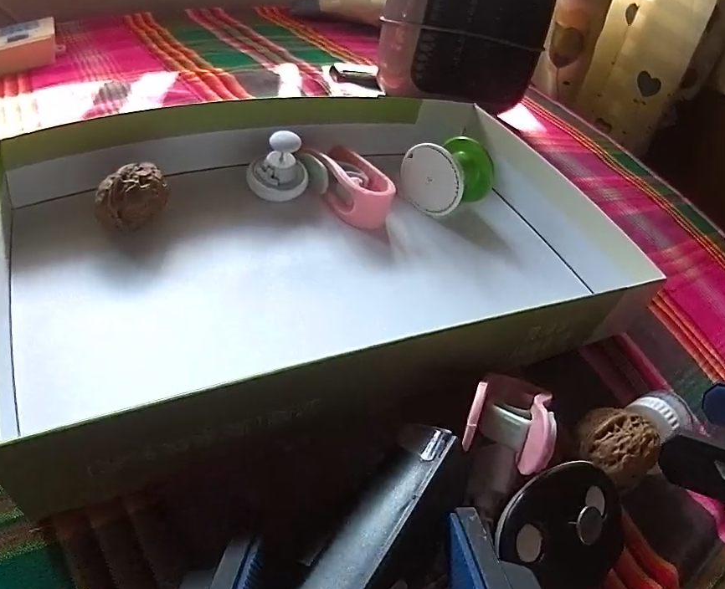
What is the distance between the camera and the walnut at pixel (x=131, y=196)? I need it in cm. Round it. 17cm
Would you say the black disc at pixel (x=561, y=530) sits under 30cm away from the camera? yes
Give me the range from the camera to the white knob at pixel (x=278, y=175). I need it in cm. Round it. 21cm
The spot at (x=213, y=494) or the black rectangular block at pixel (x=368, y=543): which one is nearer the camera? the black rectangular block at pixel (x=368, y=543)
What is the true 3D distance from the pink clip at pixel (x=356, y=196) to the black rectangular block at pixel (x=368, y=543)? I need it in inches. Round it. 6in
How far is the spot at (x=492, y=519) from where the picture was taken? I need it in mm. 125mm
